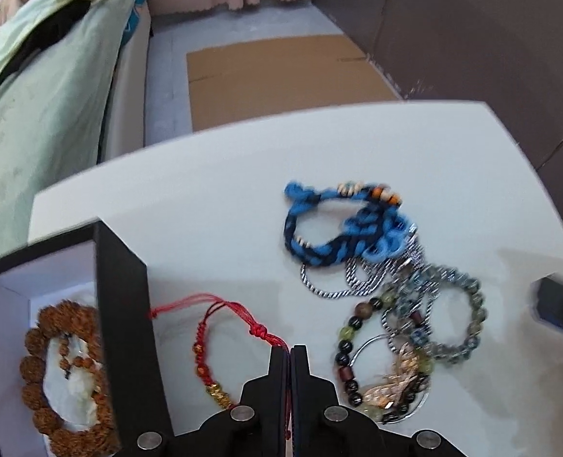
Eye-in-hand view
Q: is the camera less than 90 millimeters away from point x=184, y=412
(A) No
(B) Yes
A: (A)
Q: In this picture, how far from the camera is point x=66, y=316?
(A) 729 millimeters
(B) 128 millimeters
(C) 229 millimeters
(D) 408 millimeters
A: (B)
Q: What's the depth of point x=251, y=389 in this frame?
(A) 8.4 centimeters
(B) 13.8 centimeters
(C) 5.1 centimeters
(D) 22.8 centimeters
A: (A)
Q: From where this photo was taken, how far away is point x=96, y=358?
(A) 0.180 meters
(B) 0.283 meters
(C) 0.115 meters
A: (C)
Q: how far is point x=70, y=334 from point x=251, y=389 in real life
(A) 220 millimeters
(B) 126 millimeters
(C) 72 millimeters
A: (B)
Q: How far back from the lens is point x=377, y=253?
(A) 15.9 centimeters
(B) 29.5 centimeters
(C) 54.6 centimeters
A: (A)
